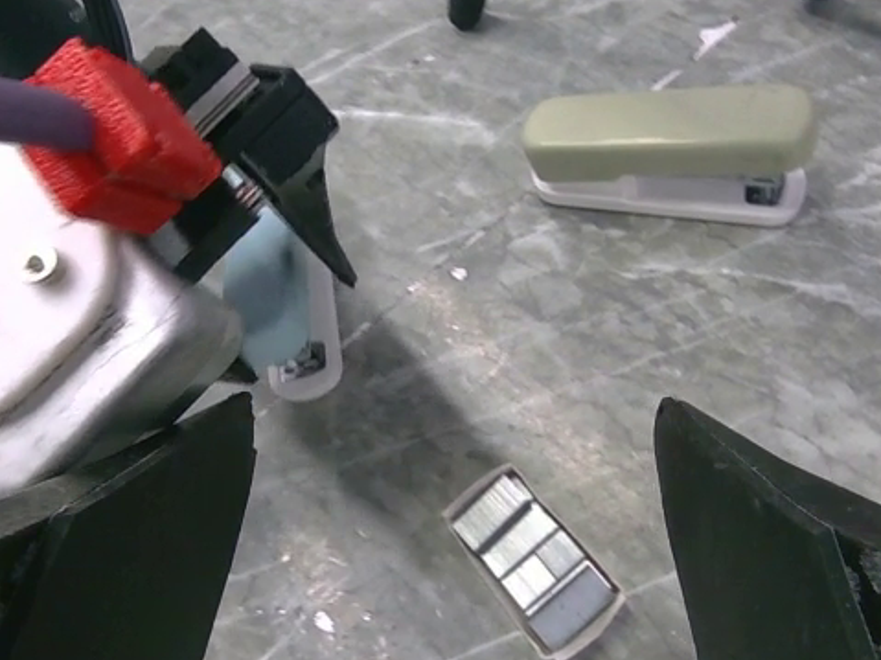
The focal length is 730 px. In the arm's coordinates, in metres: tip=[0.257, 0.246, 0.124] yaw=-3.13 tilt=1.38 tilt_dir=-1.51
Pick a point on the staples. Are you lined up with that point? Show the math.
Staples: at (532, 559)
Going straight down, the gripper lands at: (538, 532)
Error right in the picture ≈ -0.003 m
Error up in the picture ≈ -0.009 m
Picture right, in the arm's axes = (cos(yaw), sin(yaw)) = (cos(-3.13), sin(-3.13)) = (-1.000, -0.012)
Picture up, in the arm's axes = (-sin(yaw), cos(yaw)) = (0.012, -1.000)
Move = error right × picture right + error up × picture up = -0.003 × (-1.000, -0.012) + (-0.009) × (0.012, -1.000) = (0.003, 0.009) m
New position = tip + move = (0.257, 0.246) + (0.003, 0.009) = (0.260, 0.255) m
Length of the move = √(0.003² + 0.009²) = 0.009 m
Lined up (within 0.02 m)? 0.009 < 0.02, so yes
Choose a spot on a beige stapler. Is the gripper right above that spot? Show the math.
Beige stapler: at (670, 149)
Going straight down, the gripper lands at: (538, 532)
Error right in the picture ≈ 0.056 m
Error up in the picture ≈ 0.121 m
Picture right, in the arm's axes = (cos(yaw), sin(yaw)) = (cos(-3.13), sin(-3.13)) = (-1.000, -0.012)
Picture up, in the arm's axes = (-sin(yaw), cos(yaw)) = (0.012, -1.000)
Move = error right × picture right + error up × picture up = 0.056 × (-1.000, -0.012) + 0.121 × (0.012, -1.000) = (-0.055, -0.122) m
New position = tip + move = (0.257, 0.246) + (-0.055, -0.122) = (0.202, 0.124) m
Length of the move = √((-0.055)² + (-0.122)²) = 0.134 m
Lined up (within 0.02 m)? 0.134 ≥ 0.02, so no
